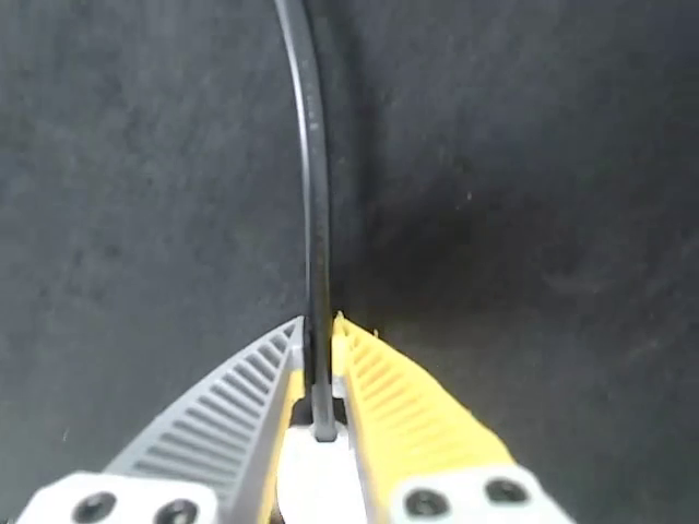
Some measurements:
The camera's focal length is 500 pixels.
Tell which is farther away: point (167, 23) or point (318, 289).
Answer: Point (318, 289).
From the camera, how far is the table at (546, 164)?
Answer: 105mm.
So how far away from us is point (672, 159) in this picture?
Answer: 102mm.
Estimate the distance that separates point (318, 289) and the table at (546, 164).
Answer: 57mm.
the depth at point (63, 57)?
Answer: 99mm.
Please estimate how far point (154, 274) lies from point (63, 57).
Answer: 55mm.
Say how far point (167, 23) is from point (501, 56).
Answer: 63mm.
